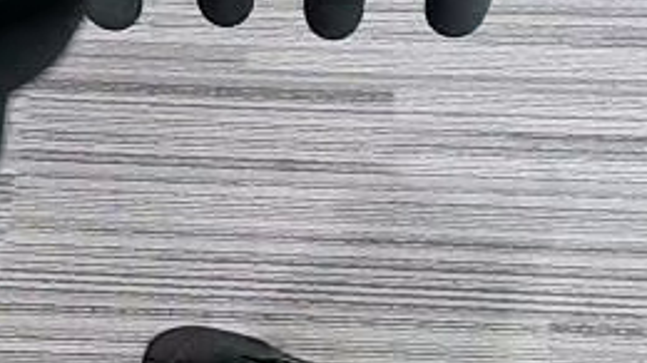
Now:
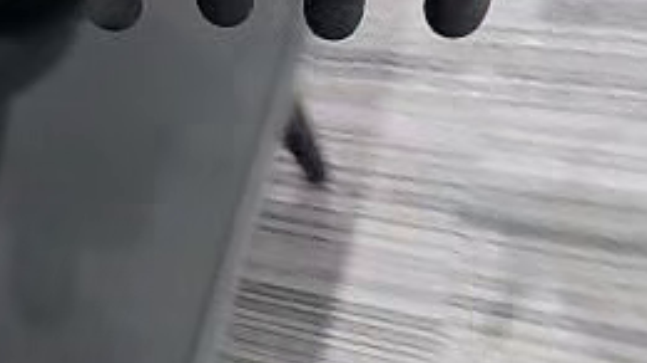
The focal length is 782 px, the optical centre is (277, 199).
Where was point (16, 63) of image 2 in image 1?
on the gripper
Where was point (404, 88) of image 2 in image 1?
out of view
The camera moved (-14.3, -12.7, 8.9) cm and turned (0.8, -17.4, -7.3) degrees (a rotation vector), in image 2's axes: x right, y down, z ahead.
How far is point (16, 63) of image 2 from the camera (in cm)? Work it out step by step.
Same point in image 1: it moves with the camera, so can't triangulate
Estimated depth ≈ 6.6 cm
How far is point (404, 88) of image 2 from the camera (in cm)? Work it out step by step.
Same point in image 1: out of view, so can't triangulate
Estimated depth ≈ 69.8 cm
